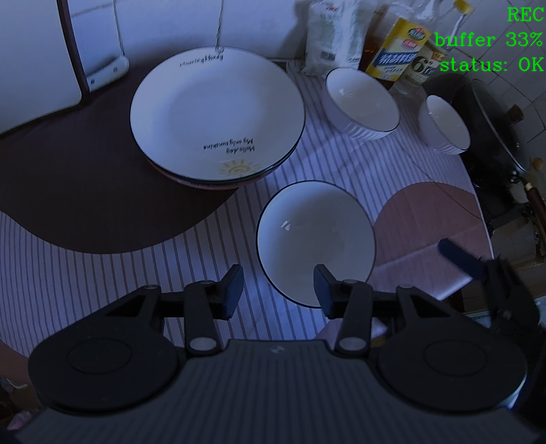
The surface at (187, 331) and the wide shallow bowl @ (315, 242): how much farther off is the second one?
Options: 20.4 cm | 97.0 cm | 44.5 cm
20.4 cm
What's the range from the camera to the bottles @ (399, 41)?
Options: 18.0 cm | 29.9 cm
29.9 cm
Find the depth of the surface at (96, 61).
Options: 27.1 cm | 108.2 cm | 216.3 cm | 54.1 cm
27.1 cm
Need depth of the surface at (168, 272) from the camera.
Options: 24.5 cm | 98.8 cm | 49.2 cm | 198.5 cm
24.5 cm
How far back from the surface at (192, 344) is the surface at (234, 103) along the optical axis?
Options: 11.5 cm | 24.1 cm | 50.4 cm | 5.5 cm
24.1 cm
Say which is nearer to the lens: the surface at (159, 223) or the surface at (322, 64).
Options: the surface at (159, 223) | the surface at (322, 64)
the surface at (159, 223)
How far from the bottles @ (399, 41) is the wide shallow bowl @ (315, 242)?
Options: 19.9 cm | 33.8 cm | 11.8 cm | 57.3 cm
33.8 cm
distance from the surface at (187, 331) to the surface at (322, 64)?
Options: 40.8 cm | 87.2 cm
40.8 cm
